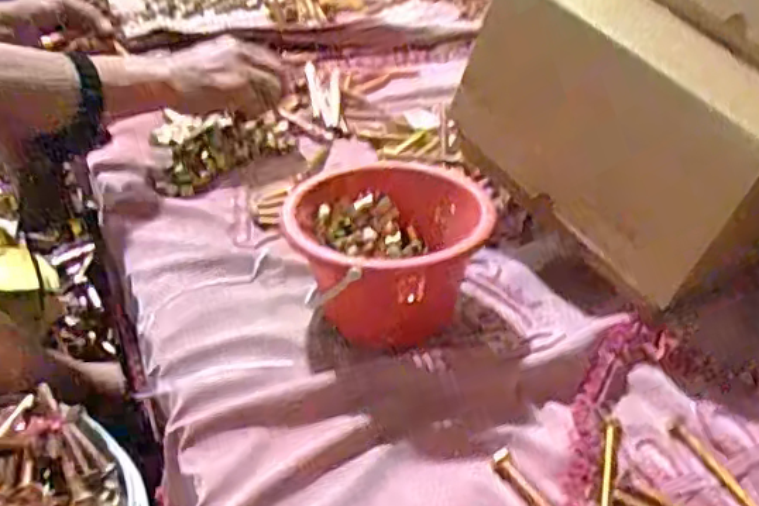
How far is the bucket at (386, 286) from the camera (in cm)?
68.8
